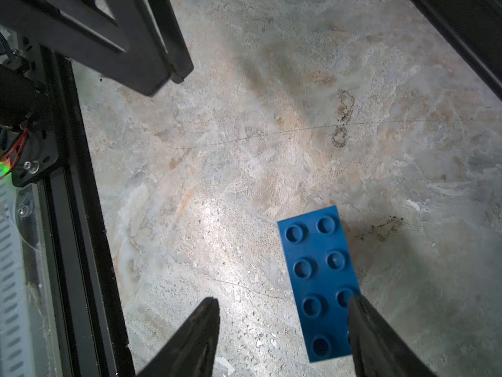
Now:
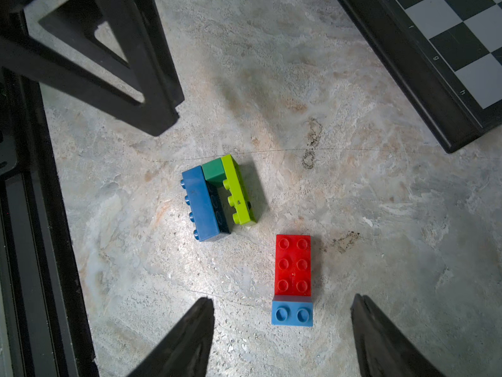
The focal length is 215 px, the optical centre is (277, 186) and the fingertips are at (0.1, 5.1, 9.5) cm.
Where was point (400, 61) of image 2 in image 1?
[450, 10]
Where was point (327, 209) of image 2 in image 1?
[363, 192]
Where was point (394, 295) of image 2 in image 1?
[450, 291]
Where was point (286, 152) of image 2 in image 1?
[314, 130]
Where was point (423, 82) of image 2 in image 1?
[483, 32]
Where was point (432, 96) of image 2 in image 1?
[496, 47]
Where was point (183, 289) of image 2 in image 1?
[209, 279]
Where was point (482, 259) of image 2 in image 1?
out of view
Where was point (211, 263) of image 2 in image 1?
[237, 252]
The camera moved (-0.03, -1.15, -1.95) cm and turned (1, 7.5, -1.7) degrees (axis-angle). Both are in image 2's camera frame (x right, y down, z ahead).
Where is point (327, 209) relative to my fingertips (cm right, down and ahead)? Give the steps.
In image 1: (363, 192)
Lens distortion: small, but non-square pixels can throw off triangulation
Depth by eye ~ 21.2 cm
Right of the camera ~ 4.9 cm
Down from the camera ~ 2.1 cm
Offset = (right, down, depth) - fingertips = (4.9, 2.1, 21.2) - (0.1, 5.1, 9.5) = (4.8, -3.0, 11.7) cm
Between the fingers? no
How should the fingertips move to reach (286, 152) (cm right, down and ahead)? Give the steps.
In image 1: (314, 130)
Lens distortion: small, but non-square pixels can throw off triangulation
Depth by eye ~ 22.6 cm
Right of the camera ~ 1.0 cm
Down from the camera ~ -3.3 cm
Offset = (right, down, depth) - fingertips = (1.0, -3.3, 22.6) - (0.1, 5.1, 9.5) = (0.9, -8.4, 13.1) cm
Between the fingers? no
